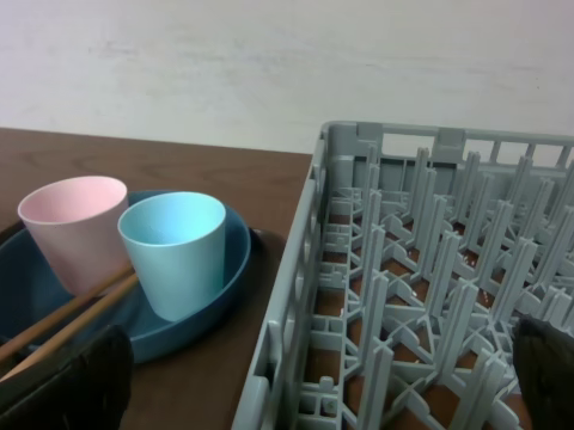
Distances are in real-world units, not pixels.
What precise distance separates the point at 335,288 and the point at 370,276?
47 mm

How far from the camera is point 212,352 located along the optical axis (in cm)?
29.4

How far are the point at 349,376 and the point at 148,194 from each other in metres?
0.245

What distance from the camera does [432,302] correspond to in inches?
11.90

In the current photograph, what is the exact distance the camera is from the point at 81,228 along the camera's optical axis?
0.293 meters

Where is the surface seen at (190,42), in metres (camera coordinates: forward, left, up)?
(0.568, 0.138, 0.250)

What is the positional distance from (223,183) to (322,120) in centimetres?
17.9

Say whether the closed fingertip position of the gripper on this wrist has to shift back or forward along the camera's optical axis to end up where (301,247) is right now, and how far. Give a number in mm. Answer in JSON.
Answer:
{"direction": "forward", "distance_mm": 154}

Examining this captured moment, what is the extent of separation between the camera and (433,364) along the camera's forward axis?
0.863 feet

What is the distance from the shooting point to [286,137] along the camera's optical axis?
0.610 meters

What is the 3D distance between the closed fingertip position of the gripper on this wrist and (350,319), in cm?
22.1

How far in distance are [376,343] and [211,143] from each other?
48.1cm

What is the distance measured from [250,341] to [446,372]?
14.4 centimetres

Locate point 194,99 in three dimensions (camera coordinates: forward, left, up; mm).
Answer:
(611, 142, 179)

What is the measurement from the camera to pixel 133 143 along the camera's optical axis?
65.2cm

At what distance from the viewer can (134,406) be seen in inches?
10.20

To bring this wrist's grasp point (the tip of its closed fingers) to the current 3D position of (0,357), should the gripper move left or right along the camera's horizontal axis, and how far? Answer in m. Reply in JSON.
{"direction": "left", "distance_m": 0.163}

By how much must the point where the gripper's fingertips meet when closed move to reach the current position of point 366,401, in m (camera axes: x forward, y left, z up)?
(0.120, -0.038, -0.071)

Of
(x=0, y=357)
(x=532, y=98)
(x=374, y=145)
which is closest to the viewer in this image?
(x=0, y=357)

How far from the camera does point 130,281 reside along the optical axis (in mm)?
308

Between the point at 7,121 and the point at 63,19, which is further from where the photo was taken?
the point at 7,121

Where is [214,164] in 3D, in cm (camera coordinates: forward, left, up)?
(58.5, 10.6, 7.6)

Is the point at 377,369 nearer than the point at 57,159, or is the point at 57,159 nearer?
the point at 377,369

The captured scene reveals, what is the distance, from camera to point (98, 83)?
2.075 ft

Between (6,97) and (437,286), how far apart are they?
75.0 cm

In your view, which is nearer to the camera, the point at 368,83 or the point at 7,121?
the point at 368,83

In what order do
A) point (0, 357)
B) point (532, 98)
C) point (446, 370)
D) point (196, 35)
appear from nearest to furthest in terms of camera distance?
point (0, 357) → point (446, 370) → point (532, 98) → point (196, 35)
